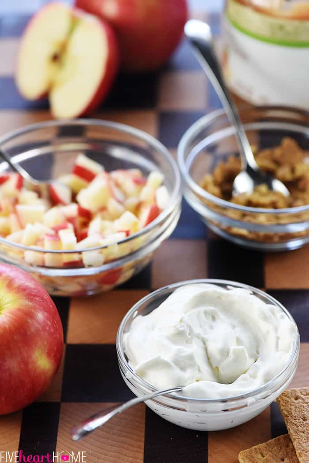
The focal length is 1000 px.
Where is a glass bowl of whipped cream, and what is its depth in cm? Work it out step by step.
Pixel: (208, 351)
Endpoints: (118, 349), (298, 354)
Span in the image = sqrt((298 - 118)^2 + (354 - 349)^2) = 180 px
Physical span: about 8.8 cm
Depth = focal length * physical span / span in the image = 1000 * 8.8 / 180 = 48.9 cm
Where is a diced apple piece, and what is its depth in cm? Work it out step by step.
Pixel: (94, 195)
Endpoints: (84, 207), (106, 181)
Span in the image = sqrt((106 - 84)^2 + (207 - 181)^2) = 34 px
Physical span: about 2.0 cm
Depth = focal length * physical span / span in the image = 1000 * 2.0 / 34 = 58.8 cm
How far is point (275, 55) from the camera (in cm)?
64.3
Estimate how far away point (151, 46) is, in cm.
70.4
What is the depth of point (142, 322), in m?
0.503
